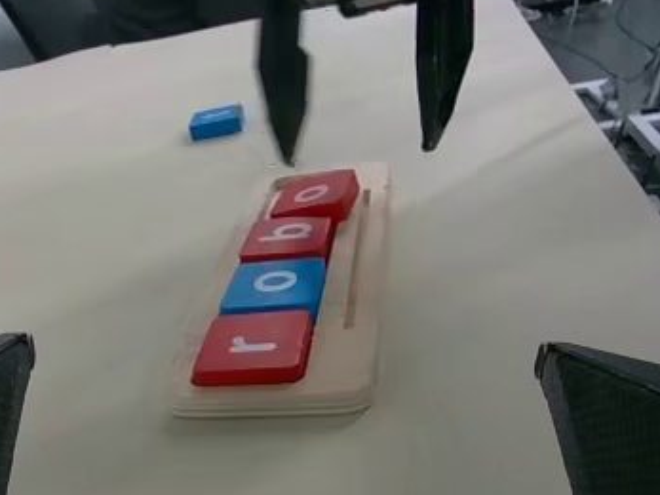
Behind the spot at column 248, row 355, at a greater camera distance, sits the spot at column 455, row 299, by 3.4 centimeters.
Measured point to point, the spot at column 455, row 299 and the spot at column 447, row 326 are 1.6 centimeters apart.
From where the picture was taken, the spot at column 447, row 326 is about 23.5 centimeters away.
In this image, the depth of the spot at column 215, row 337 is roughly 22.5 centimeters.
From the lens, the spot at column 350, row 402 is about 20.2 centimeters away.
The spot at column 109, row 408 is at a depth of 22.0 centimeters.
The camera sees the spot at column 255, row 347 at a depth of 21.7 centimeters.
